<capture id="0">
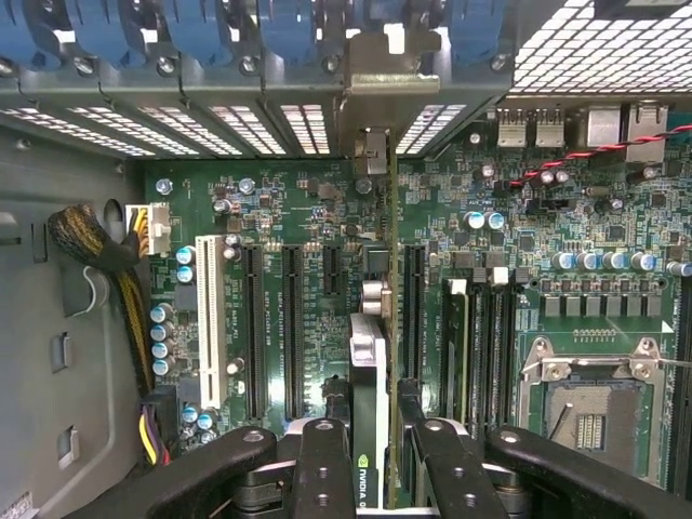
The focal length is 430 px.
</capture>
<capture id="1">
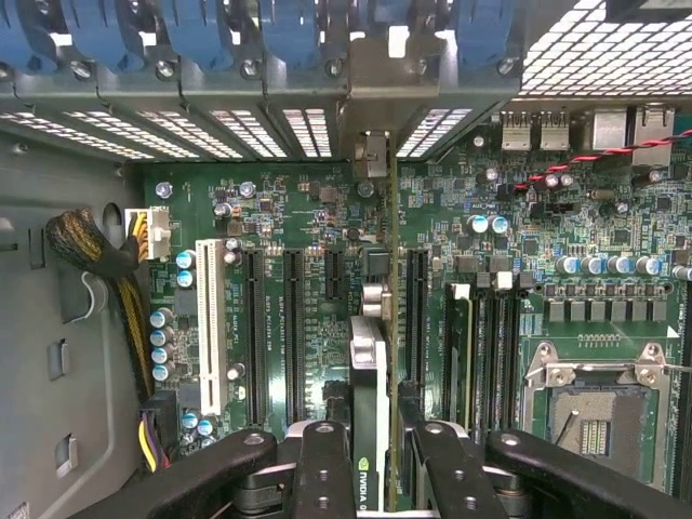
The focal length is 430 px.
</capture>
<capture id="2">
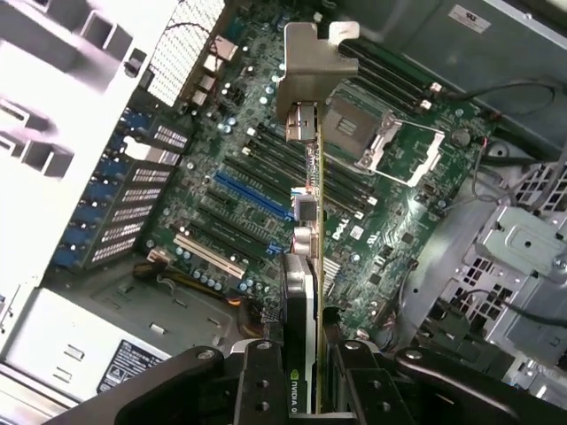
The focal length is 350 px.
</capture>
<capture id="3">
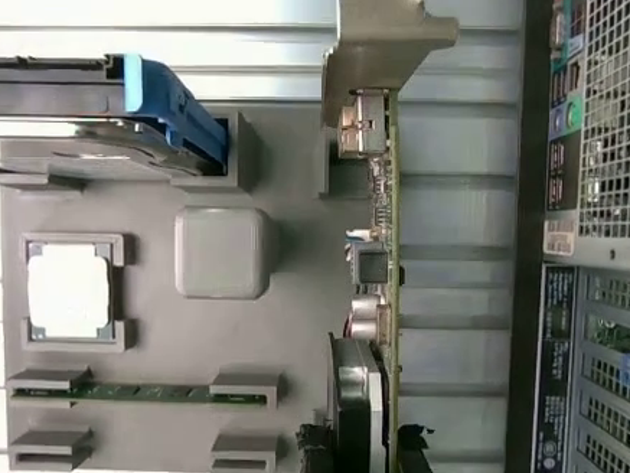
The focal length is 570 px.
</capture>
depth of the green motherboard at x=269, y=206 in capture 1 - 8.3 in
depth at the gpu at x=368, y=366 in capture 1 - 5.1 in
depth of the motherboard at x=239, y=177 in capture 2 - 15.2 in
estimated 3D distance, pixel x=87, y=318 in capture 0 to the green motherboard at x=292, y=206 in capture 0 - 4.1 in
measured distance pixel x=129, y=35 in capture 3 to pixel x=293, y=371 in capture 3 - 8.2 in
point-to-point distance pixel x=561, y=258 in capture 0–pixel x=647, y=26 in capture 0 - 4.6 in
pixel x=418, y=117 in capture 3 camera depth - 12.6 in
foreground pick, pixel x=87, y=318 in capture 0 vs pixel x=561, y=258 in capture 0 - Pixel x=87, y=318 in capture 0
